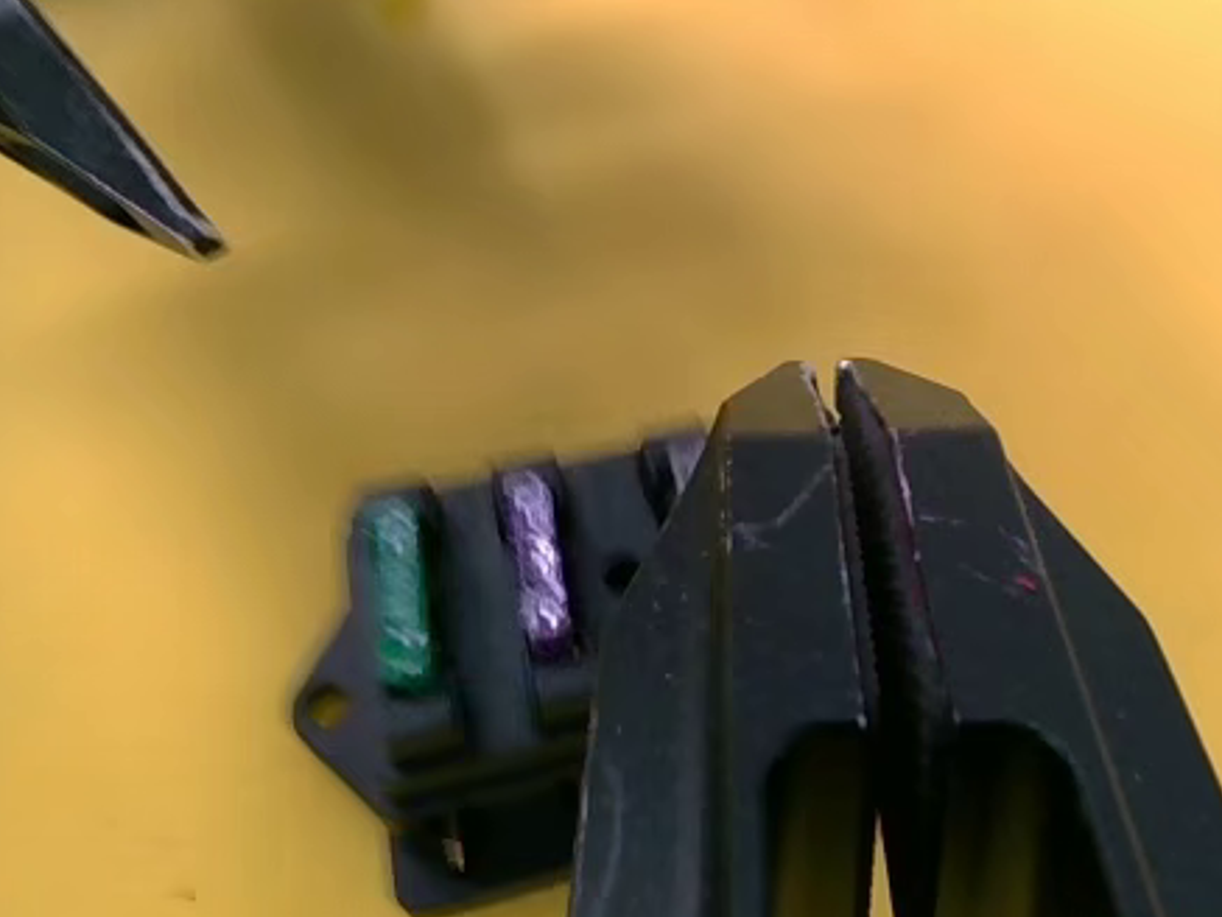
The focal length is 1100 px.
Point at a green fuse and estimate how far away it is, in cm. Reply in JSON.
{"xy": [392, 526], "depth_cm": 12.4}
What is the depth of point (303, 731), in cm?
13.0
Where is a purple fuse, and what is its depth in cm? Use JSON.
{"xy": [524, 499], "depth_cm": 12.8}
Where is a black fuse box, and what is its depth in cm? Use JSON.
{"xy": [437, 705], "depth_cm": 11.3}
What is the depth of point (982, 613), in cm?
6.4
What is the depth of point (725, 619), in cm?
6.3
